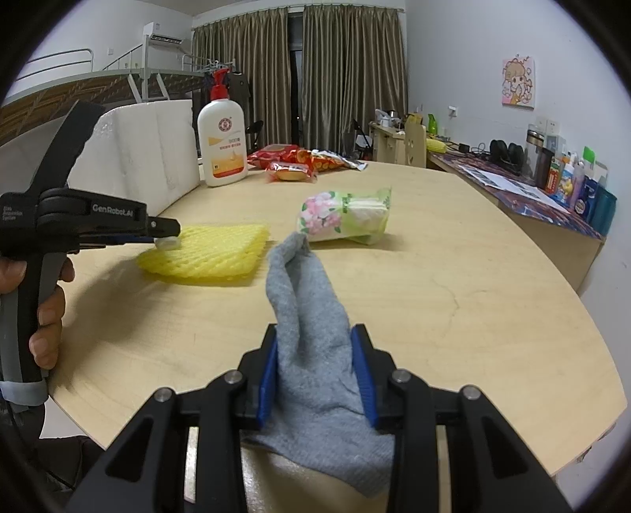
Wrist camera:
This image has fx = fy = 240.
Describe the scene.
A black gripper reaches over a pale, round-edged tabletop holding a piece of grey fabric, a yellow textured item, a flowered pack, some red snack-like packets and a white bottle with a red top. A hand holds another black gripper tool at the left. Behind are long curtains, a raised bed frame and a cluttered desk against the wall.
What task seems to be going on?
Someone seems to be using hand-held grippers to handle a grey piece of fabric on the table.
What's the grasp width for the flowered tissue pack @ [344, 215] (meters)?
0.038 meters
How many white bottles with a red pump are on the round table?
There is one white bottle with a red pump.
